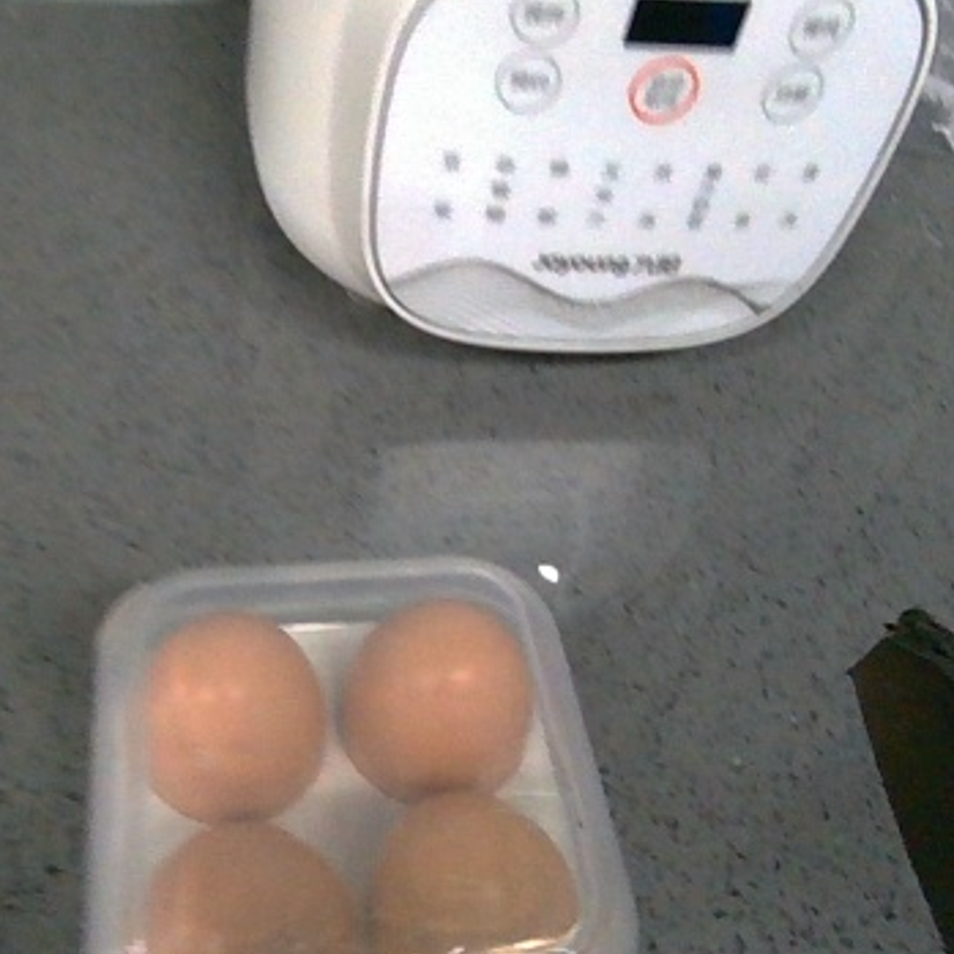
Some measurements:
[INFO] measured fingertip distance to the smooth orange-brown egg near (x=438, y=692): 126mm
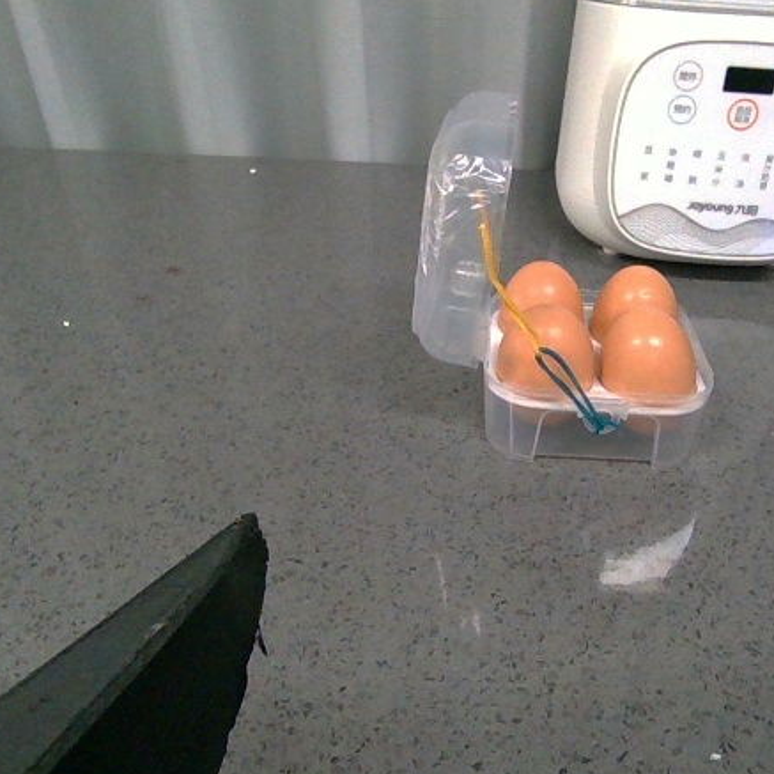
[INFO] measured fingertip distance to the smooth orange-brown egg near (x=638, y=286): 251mm
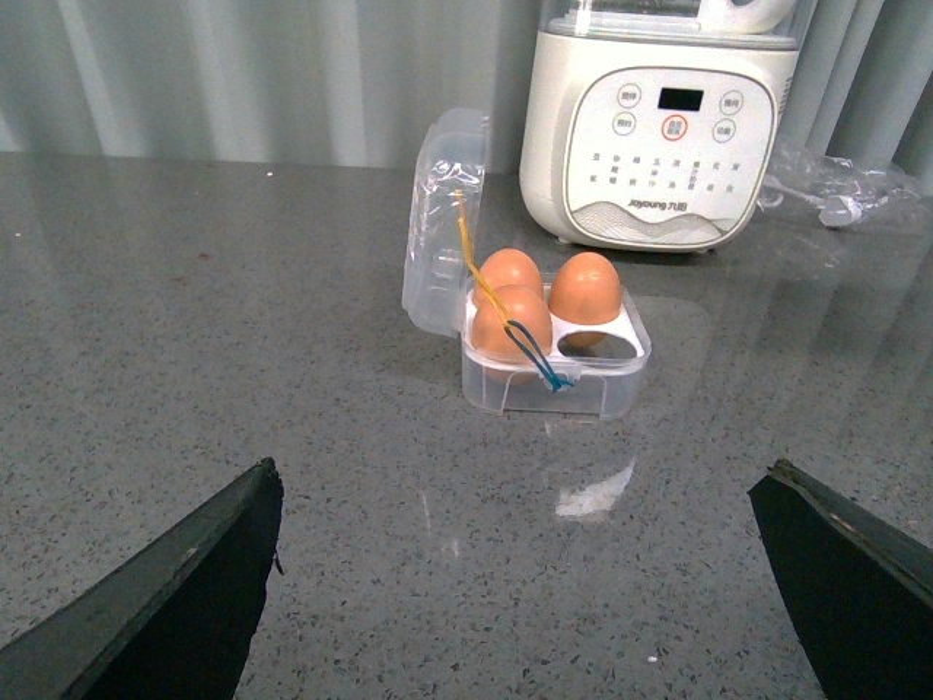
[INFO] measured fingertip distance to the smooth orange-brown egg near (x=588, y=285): 242mm
